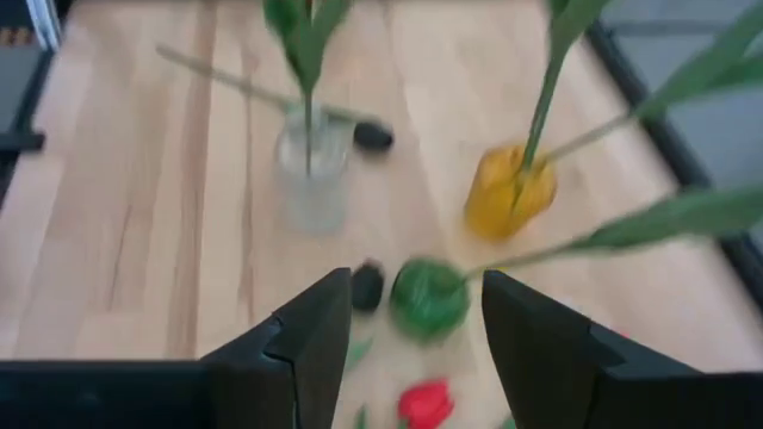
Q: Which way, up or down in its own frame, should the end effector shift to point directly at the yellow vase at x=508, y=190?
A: down
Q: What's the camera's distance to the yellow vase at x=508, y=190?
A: 327 millimeters
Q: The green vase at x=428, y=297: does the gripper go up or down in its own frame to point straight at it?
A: down
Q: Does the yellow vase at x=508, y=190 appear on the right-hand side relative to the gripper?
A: yes
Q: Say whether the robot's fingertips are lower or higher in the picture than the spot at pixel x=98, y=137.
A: lower
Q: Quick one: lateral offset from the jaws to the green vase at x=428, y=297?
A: 23 millimeters right
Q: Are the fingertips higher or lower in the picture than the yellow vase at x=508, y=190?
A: lower
